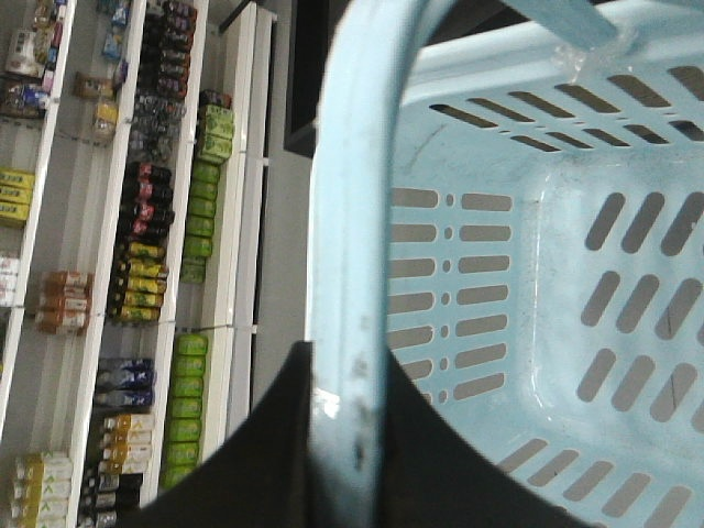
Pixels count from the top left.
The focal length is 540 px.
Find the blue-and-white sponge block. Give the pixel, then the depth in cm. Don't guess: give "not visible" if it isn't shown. not visible
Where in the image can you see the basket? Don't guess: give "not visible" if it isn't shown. <517, 276>
